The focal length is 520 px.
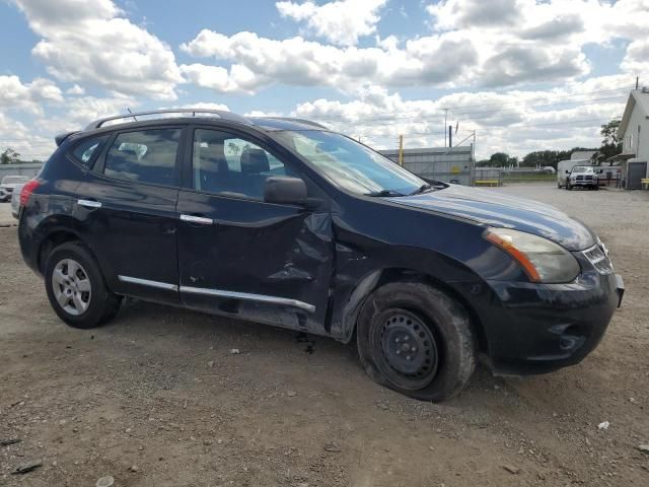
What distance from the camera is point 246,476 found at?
2.58 m

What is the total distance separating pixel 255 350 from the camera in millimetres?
4129

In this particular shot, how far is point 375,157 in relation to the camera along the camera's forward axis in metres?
4.62

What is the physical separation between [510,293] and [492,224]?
432 mm

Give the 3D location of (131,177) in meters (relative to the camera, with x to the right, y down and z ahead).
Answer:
(-1.60, -0.55, 4.31)

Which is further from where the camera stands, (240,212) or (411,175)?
(411,175)

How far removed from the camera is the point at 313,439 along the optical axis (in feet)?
9.50

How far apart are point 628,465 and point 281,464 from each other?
1777mm

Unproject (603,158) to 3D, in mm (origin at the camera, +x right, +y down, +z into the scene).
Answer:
(33134, -10042, 61906)

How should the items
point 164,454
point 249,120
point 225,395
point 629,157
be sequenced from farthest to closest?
point 629,157
point 249,120
point 225,395
point 164,454

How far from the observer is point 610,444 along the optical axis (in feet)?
9.37

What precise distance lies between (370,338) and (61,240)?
121 inches

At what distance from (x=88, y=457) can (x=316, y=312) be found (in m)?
1.56

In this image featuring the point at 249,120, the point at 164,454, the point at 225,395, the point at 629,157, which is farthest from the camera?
the point at 629,157

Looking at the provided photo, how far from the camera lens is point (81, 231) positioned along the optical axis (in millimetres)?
4492

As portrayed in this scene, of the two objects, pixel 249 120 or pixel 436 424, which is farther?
pixel 249 120

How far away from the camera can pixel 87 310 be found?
457 centimetres

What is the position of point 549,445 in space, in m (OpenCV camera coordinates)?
(1.22, 1.10, 2.84)

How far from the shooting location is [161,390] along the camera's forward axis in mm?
3488

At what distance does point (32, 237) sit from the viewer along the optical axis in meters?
4.78

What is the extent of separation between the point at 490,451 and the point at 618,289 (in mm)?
1334

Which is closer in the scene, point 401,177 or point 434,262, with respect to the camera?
point 434,262

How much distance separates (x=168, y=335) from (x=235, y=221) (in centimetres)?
145
